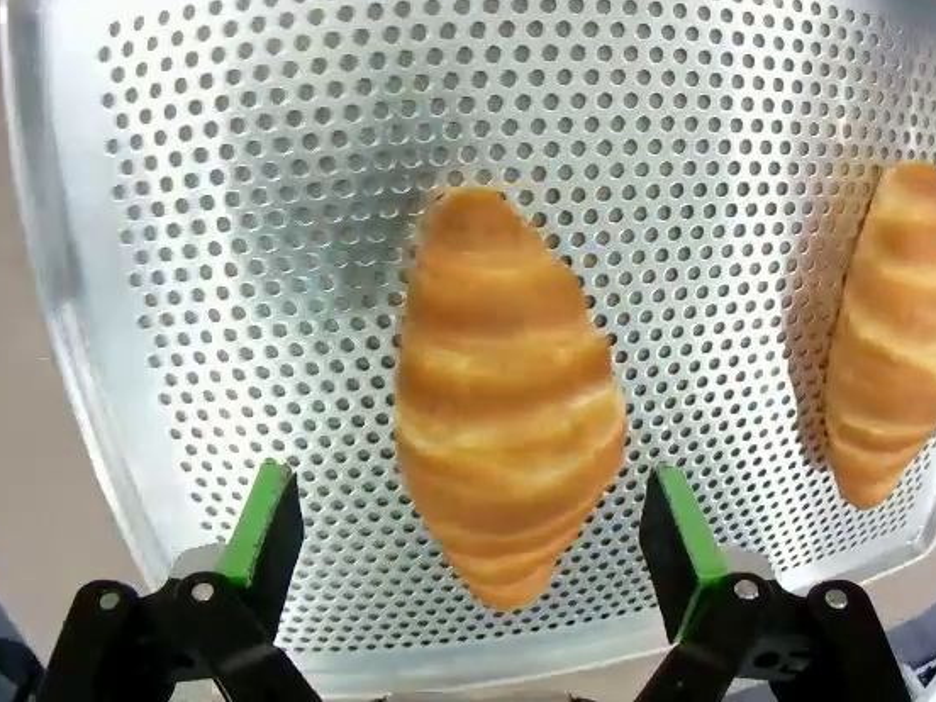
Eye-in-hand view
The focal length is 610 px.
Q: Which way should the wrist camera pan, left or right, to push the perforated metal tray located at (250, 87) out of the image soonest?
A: Right
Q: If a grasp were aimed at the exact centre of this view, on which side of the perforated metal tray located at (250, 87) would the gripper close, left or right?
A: Right
